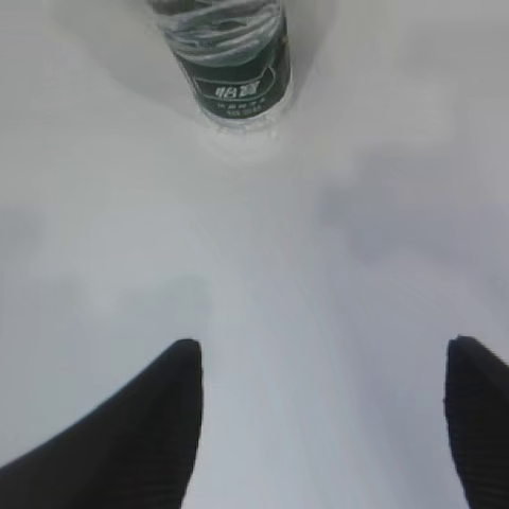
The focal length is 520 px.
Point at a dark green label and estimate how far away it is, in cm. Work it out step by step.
Location: (237, 92)
Edge pixels: (195, 92), (289, 60)
Size in the image = √((289 − 195)² + (92 − 60)²) = 99 px
Physical size ≈ 5.3 cm
Depth = focal length × physical size / size in the image = 520 × 5.3 / 99 = 27.8 cm
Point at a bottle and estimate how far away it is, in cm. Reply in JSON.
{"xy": [227, 45], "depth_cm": 23.7}
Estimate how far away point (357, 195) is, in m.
0.315
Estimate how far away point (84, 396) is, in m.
0.291
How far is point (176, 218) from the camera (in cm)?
31.4
